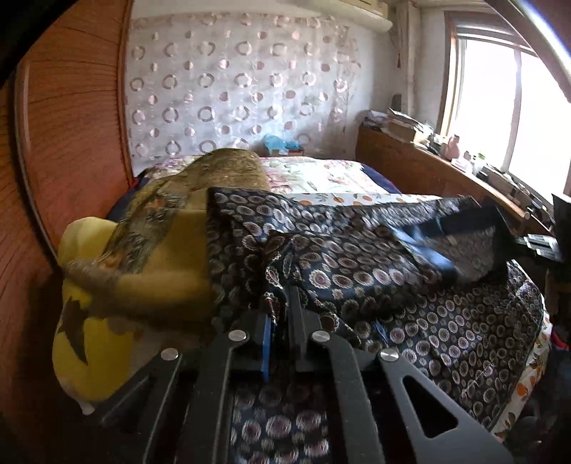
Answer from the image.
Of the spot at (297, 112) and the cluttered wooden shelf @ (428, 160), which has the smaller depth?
cluttered wooden shelf @ (428, 160)
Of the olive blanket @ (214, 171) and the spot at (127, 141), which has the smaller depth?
olive blanket @ (214, 171)
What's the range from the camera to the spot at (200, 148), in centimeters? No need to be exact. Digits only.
174
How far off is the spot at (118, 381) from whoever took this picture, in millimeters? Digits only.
171
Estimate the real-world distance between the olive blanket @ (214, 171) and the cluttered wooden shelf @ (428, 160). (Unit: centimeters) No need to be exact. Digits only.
165
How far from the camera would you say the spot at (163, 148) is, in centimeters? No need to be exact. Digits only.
164
